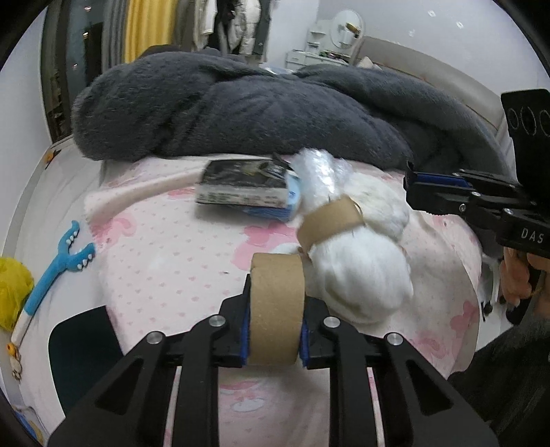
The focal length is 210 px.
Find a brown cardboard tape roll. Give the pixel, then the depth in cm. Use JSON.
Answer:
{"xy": [275, 303], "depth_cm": 8.1}

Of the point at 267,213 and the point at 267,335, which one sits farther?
the point at 267,213

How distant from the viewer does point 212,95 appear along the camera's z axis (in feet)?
0.739

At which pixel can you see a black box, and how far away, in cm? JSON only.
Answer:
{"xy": [244, 186], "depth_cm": 15.5}

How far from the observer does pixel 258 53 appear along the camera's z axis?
1472 millimetres

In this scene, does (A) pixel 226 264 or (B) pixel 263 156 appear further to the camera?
(B) pixel 263 156

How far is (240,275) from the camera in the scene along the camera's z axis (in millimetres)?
138

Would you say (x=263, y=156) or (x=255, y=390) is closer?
(x=255, y=390)

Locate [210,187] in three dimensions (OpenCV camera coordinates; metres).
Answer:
(-0.048, -0.031, 0.153)

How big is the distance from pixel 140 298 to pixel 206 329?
87mm

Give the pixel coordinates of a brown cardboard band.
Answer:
(330,220)

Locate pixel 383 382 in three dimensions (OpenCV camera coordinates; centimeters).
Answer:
(3.9, 5.4, 5.2)

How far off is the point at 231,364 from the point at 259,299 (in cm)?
2.9

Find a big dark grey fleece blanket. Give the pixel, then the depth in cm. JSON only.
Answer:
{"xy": [261, 110], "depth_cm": 24.6}

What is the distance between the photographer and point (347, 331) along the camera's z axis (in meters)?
0.070

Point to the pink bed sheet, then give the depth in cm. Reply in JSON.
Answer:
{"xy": [165, 261], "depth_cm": 14.0}

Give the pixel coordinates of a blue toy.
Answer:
(58, 268)

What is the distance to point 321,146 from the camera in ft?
0.900

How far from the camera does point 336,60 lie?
1524mm

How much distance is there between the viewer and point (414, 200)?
11.5 centimetres

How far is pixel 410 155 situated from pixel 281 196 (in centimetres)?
29.5

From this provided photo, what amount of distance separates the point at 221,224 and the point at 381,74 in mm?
422

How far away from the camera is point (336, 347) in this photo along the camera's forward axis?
6.5cm
